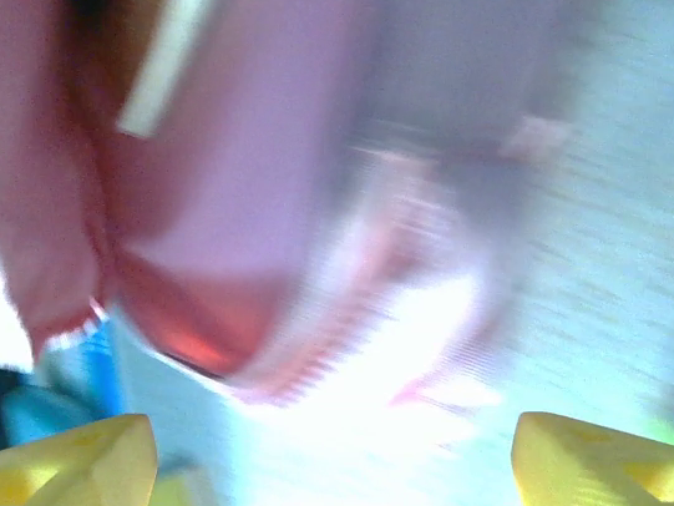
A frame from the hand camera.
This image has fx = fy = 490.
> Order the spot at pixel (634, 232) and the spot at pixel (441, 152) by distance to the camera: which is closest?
the spot at pixel (634, 232)
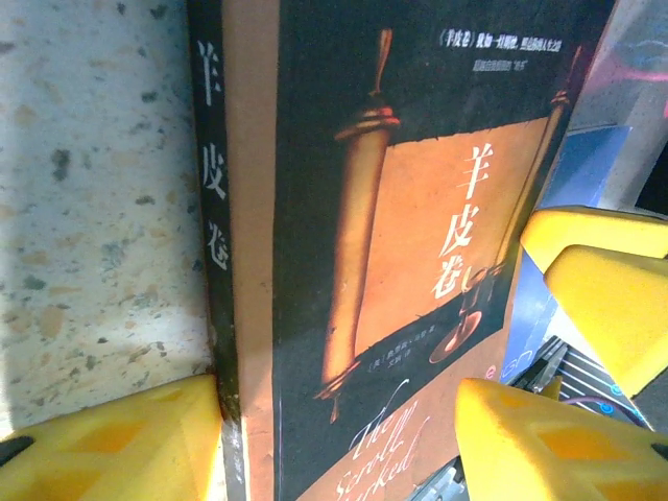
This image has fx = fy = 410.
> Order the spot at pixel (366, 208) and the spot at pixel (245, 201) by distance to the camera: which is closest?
the spot at pixel (245, 201)
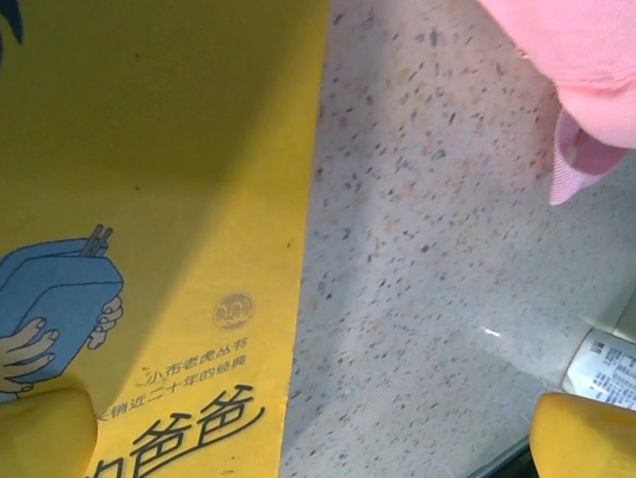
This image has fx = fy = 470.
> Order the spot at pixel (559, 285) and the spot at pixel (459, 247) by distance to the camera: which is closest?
the spot at pixel (459, 247)
